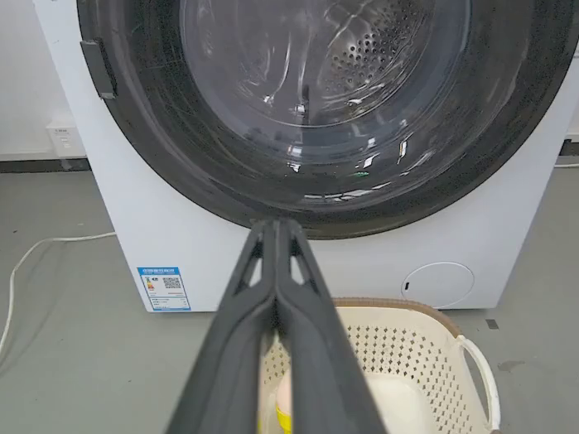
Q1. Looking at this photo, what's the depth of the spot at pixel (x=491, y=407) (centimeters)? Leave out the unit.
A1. 41.9

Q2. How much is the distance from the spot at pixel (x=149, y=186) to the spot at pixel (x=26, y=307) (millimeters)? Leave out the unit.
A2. 464

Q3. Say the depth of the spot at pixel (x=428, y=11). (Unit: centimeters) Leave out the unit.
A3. 43.2

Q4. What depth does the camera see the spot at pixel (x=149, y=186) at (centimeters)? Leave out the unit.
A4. 54.8

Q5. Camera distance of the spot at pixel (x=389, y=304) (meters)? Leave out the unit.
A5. 0.554

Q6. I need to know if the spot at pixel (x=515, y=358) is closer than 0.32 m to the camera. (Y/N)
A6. N

